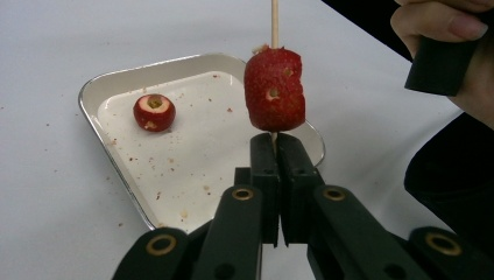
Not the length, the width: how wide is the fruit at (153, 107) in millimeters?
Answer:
28 mm
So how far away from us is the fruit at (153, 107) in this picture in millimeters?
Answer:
189 mm
